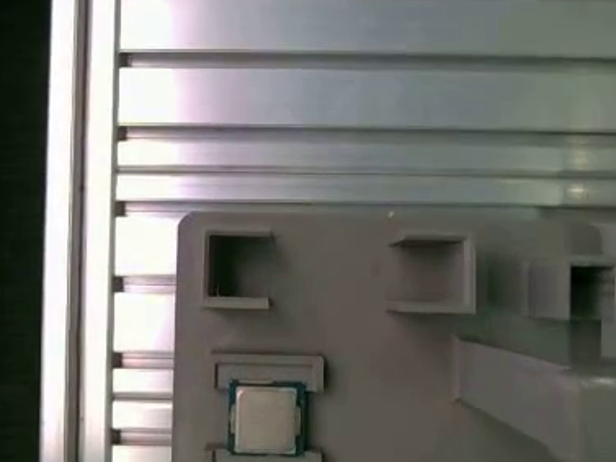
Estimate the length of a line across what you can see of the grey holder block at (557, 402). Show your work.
True span ≈ 2.6 cm
Endpoints: (548, 450), (565, 368)
Span in the image = √((565 - 548)² + (450 - 368)²) = 84 px
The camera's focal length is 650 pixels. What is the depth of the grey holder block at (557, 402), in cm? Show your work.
Distance = focal length · true span / span in the image = 650 · 2.6 / 84 = 20.1 cm
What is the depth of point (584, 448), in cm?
18.9
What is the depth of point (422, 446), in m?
0.327
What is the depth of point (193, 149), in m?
0.343
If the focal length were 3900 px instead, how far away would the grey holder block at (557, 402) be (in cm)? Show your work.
Distance = focal length · true span / span in the image = 3900 · 2.6 / 84 = 120.7 cm
